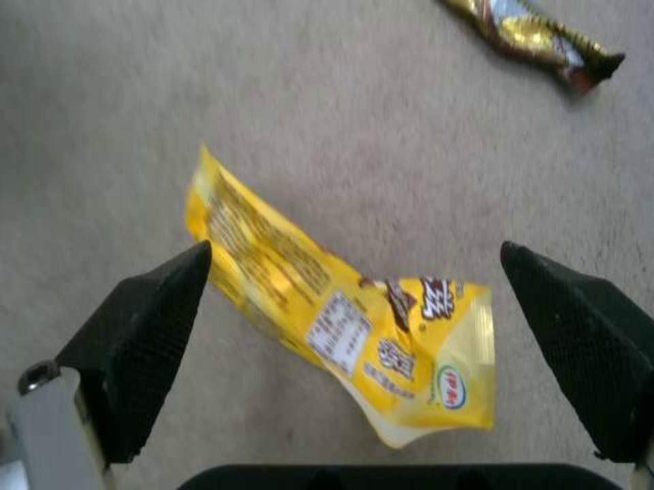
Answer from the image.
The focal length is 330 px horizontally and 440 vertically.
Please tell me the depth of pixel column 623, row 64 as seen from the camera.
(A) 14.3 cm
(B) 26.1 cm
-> B
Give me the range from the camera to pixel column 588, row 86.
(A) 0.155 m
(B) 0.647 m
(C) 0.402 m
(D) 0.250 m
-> D
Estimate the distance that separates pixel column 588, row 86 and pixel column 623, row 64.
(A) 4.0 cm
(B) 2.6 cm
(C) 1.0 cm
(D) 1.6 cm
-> A
